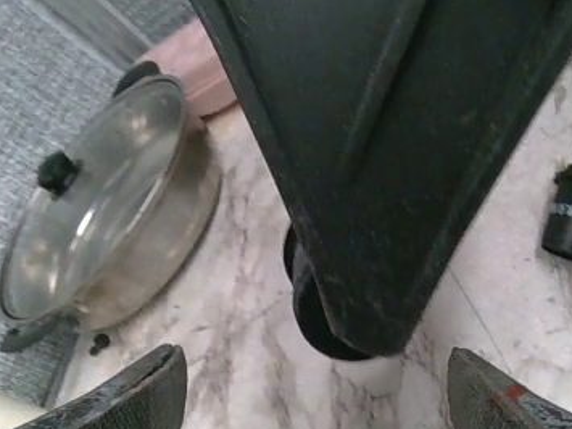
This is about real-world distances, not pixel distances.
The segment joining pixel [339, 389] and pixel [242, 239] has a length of 7.9 in.
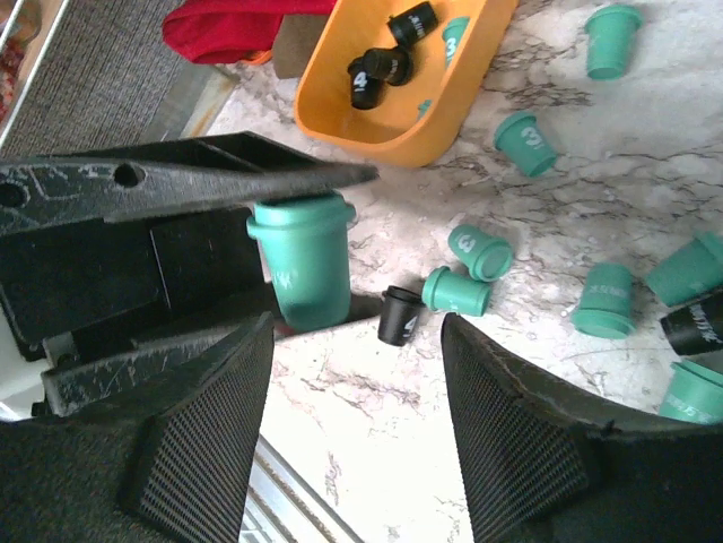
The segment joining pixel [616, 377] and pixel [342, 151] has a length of 12.8 in.
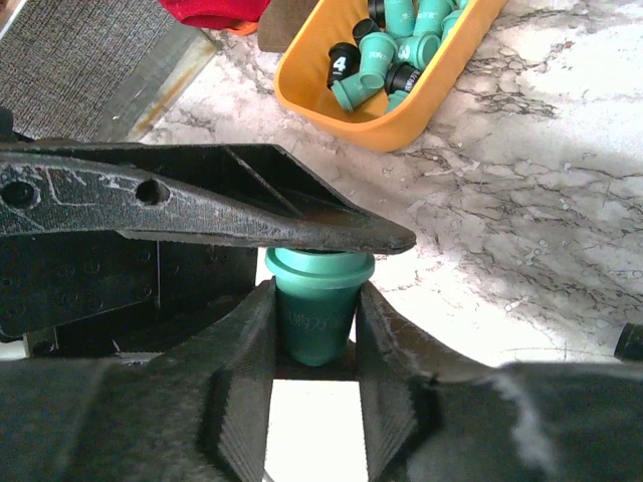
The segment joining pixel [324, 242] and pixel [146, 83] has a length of 24.8 in.
